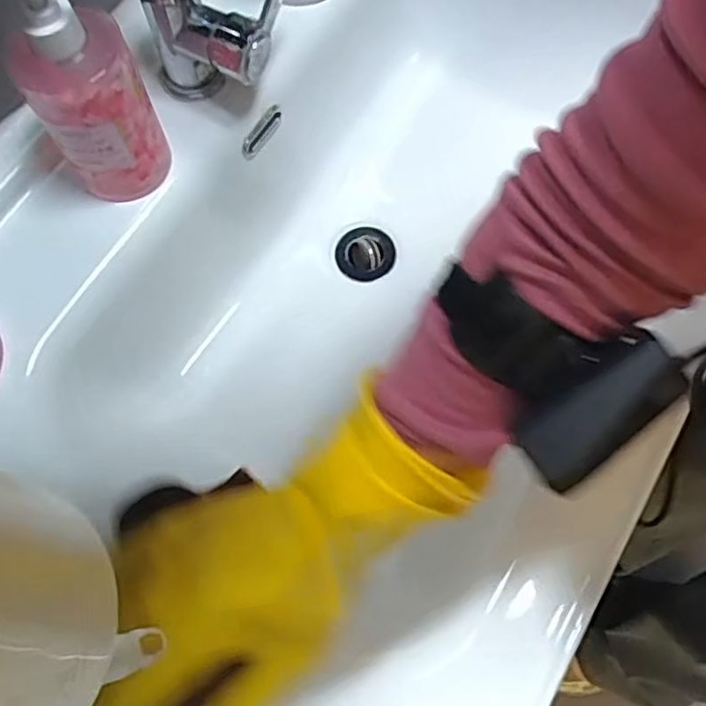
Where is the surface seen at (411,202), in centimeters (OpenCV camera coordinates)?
(6.8, -17.5, 73.8)

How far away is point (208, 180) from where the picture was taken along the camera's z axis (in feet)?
1.756

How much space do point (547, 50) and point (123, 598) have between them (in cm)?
66.9

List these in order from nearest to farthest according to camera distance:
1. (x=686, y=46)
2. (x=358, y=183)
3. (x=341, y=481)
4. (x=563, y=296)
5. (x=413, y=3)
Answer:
1. (x=686, y=46)
2. (x=563, y=296)
3. (x=341, y=481)
4. (x=413, y=3)
5. (x=358, y=183)

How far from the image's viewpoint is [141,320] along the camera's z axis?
1.626 ft

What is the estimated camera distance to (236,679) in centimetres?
32.9

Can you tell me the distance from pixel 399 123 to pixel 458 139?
0.266ft

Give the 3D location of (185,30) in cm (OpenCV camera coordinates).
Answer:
(-11.9, -22.9, 44.5)

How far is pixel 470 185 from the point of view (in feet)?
2.498

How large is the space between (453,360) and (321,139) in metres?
0.432

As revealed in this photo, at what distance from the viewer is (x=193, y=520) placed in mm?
367

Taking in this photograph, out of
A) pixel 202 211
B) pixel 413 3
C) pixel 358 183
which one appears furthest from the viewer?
pixel 358 183

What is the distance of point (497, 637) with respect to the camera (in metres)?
0.383

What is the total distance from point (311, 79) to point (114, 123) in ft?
0.836

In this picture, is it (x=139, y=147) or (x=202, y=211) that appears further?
(x=202, y=211)

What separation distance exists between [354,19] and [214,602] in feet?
1.653

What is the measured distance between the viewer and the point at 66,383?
0.453 metres

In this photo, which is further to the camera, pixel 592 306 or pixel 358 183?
pixel 358 183

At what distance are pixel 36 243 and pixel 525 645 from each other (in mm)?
422

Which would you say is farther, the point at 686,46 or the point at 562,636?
the point at 562,636

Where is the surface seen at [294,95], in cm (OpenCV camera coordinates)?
(-5.5, -24.3, 59.6)

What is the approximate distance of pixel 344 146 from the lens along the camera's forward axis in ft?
2.189

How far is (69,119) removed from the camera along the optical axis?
0.382 m
